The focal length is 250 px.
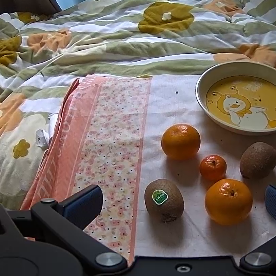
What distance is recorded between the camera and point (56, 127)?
0.447m

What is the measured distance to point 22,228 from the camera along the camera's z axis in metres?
0.092

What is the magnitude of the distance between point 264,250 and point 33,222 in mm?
85

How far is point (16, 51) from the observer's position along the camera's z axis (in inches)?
42.25

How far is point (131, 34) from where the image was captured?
3.440 feet

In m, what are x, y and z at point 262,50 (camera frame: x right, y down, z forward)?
(0.461, -0.335, 0.833)

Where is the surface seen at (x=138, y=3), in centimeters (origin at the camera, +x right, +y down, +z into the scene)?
(-2.0, -67.7, 116.1)

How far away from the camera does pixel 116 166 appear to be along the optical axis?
1.341 feet

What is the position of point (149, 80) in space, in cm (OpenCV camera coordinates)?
(2.2, -12.5, 54.1)

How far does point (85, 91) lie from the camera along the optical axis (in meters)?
0.551

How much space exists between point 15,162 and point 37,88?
367mm

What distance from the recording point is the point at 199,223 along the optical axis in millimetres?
319

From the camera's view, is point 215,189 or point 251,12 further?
point 251,12

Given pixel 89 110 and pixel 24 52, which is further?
pixel 24 52

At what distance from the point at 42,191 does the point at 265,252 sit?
13.80 inches

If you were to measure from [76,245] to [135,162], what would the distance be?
334 millimetres

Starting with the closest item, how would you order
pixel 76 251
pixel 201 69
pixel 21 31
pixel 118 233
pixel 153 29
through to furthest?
1. pixel 76 251
2. pixel 118 233
3. pixel 201 69
4. pixel 153 29
5. pixel 21 31

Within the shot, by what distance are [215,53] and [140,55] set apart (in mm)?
290

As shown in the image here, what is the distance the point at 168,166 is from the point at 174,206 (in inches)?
3.60

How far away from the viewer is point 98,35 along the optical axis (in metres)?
1.079

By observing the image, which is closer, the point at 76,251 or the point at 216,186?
the point at 76,251

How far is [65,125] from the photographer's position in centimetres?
48.6

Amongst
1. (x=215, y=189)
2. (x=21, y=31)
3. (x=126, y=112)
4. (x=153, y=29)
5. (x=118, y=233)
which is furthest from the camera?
(x=21, y=31)
